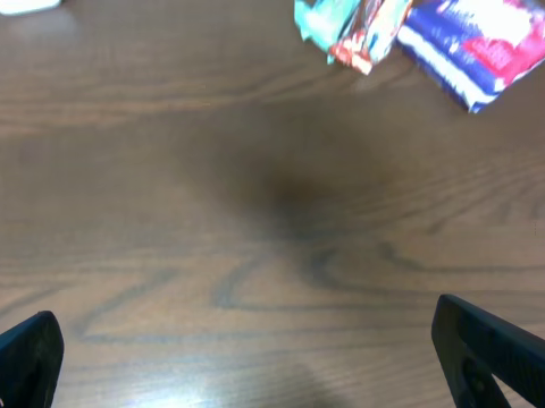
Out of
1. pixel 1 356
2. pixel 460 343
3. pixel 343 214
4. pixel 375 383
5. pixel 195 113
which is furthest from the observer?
pixel 195 113

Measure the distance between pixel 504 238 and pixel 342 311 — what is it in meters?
0.183

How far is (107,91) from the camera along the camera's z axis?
0.416 metres

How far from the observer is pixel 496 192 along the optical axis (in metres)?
0.408

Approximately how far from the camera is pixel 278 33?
46.1 cm

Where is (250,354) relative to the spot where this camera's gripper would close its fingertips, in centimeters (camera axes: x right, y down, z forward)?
(-1.1, 10.3, 24.1)

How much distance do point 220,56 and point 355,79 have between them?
16.4 cm

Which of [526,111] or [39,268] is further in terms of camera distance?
[526,111]

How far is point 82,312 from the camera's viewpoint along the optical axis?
33.5 centimetres

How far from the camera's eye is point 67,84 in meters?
0.416

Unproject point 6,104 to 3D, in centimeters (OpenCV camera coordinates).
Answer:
(-31.2, -11.7, 40.1)

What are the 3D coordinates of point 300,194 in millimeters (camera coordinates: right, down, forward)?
(28, -10, 391)

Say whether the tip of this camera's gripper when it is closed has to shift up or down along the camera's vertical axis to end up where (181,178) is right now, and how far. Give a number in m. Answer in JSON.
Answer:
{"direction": "up", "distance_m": 0.062}

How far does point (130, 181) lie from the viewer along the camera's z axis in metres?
0.382

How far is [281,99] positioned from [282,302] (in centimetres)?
22.8

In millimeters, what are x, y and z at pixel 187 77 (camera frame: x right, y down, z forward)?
(-101, -151, 430)

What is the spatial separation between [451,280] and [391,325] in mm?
76

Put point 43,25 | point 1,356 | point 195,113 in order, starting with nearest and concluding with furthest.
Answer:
point 1,356 → point 195,113 → point 43,25

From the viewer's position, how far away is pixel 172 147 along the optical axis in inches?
15.69

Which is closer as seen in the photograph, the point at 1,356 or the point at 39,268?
the point at 1,356

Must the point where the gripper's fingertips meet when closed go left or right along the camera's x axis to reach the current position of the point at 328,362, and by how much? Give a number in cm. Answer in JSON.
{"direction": "right", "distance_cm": 5.9}

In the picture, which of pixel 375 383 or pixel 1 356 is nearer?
pixel 1 356

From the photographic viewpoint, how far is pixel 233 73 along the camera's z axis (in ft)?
1.433

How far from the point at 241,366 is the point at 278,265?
9.9 centimetres

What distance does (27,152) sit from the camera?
384mm

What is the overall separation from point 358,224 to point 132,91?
0.297 m

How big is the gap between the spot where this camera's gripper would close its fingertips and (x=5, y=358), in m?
0.051
